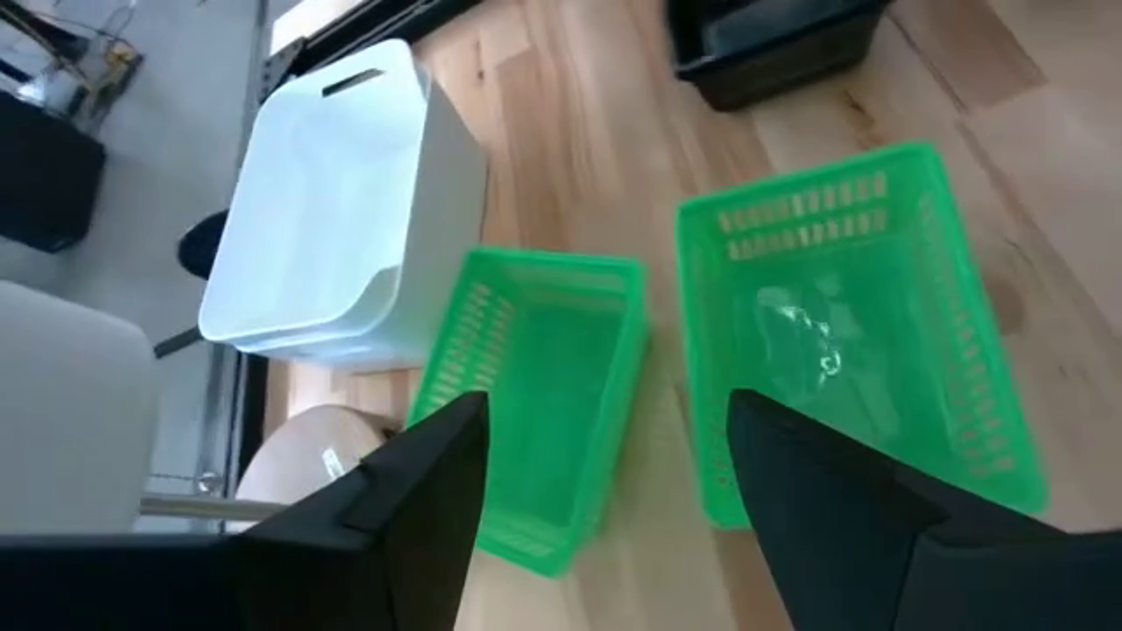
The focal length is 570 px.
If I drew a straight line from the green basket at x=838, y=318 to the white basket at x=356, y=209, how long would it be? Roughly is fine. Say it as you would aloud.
three hundred eighty-three millimetres
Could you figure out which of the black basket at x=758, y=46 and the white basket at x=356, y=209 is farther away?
the white basket
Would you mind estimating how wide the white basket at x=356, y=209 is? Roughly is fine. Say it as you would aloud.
one hundred seventy-six millimetres
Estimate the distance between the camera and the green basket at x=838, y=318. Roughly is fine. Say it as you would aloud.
two hundred eighty-seven millimetres
